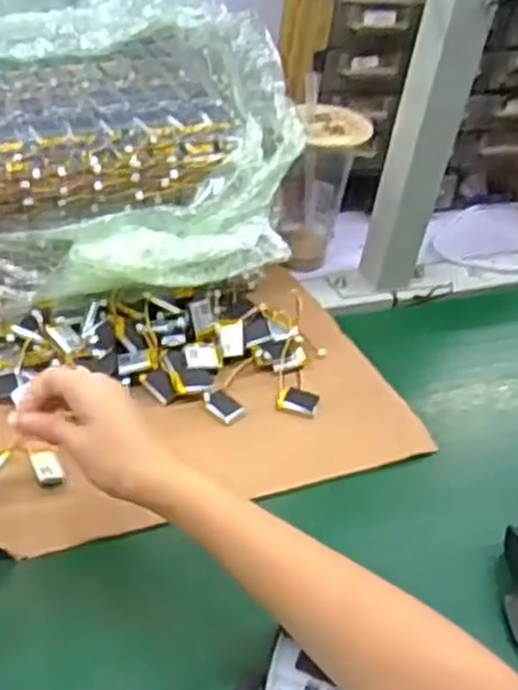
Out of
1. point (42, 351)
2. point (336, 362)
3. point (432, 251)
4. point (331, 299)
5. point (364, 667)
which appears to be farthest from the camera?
point (432, 251)

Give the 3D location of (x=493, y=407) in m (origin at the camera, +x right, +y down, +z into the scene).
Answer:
(0.194, 0.055, 0.678)

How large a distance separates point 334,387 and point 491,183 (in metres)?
0.45

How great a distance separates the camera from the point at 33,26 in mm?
727

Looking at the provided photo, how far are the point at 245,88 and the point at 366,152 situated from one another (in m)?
0.20

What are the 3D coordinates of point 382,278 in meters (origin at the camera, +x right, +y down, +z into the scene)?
(0.115, -0.061, 0.775)

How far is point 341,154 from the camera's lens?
2.466ft

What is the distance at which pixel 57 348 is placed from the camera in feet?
1.98

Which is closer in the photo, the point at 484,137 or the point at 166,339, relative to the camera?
the point at 166,339

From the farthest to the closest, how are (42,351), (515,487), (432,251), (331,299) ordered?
(515,487) → (432,251) → (331,299) → (42,351)

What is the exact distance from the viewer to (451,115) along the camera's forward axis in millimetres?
693

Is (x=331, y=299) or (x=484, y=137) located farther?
(x=484, y=137)

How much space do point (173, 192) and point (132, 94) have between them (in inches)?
3.90

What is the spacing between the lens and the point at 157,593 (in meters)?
0.45

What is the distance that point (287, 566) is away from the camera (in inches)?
15.86

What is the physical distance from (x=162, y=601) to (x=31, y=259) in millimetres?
310

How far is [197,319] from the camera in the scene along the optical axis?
0.65m

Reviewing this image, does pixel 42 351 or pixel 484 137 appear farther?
pixel 484 137

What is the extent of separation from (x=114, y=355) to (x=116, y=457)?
18.6 cm

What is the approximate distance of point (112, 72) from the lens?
27.94 inches

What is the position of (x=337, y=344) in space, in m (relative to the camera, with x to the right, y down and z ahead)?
(0.067, 0.001, 0.697)

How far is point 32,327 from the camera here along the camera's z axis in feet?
2.02

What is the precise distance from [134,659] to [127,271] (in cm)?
29.4
